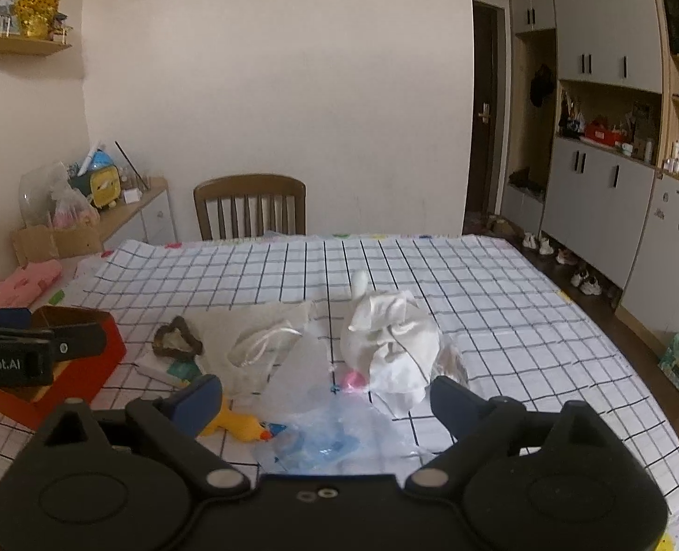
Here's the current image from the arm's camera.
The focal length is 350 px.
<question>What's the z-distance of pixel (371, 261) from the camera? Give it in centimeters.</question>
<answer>About 67.6 centimeters</answer>
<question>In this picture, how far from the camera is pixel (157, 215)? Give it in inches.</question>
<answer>About 46.6 inches</answer>
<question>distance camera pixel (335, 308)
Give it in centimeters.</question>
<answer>About 53.4 centimeters</answer>
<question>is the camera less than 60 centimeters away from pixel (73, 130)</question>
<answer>No</answer>
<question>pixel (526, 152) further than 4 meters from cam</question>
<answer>No</answer>
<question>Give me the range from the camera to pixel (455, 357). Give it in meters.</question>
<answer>About 0.361 meters</answer>
